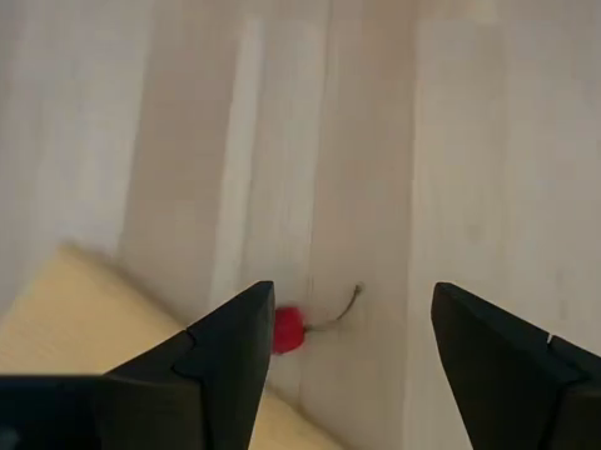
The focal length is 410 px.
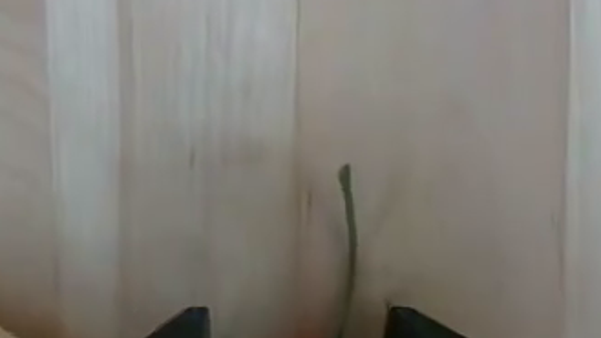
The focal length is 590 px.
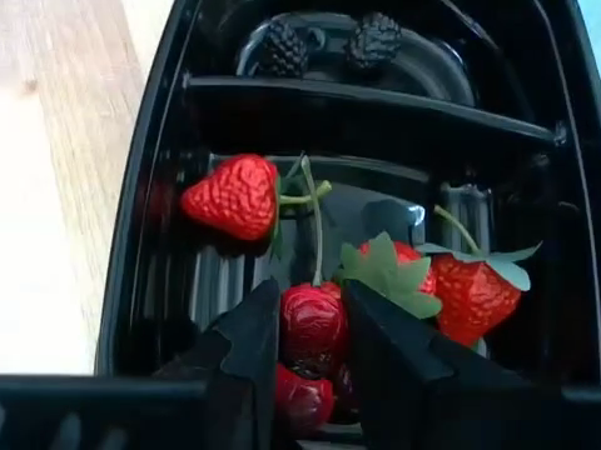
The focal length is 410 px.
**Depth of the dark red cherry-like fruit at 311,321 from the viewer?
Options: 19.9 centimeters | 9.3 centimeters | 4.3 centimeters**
9.3 centimeters

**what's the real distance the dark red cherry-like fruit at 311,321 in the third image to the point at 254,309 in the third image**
1.6 centimeters

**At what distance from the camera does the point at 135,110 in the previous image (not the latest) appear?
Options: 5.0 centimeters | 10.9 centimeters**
10.9 centimeters

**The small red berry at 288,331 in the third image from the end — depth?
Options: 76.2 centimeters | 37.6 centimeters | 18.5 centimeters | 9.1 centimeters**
18.5 centimeters

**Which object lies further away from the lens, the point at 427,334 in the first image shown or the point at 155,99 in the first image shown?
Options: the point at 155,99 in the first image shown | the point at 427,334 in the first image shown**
the point at 155,99 in the first image shown

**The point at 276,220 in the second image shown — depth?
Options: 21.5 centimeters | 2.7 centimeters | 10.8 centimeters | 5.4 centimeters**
10.8 centimeters

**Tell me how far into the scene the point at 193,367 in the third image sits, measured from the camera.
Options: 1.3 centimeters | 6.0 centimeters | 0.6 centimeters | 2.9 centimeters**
6.0 centimeters

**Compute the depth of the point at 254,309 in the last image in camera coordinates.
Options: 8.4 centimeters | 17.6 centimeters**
8.4 centimeters

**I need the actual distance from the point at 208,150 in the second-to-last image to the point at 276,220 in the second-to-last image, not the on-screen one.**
1.8 centimeters

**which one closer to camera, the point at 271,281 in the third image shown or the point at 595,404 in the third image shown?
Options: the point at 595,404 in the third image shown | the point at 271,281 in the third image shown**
the point at 595,404 in the third image shown

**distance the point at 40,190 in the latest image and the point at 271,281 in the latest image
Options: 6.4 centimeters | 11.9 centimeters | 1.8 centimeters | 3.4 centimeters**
11.9 centimeters

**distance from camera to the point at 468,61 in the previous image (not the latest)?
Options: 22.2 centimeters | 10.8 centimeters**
10.8 centimeters

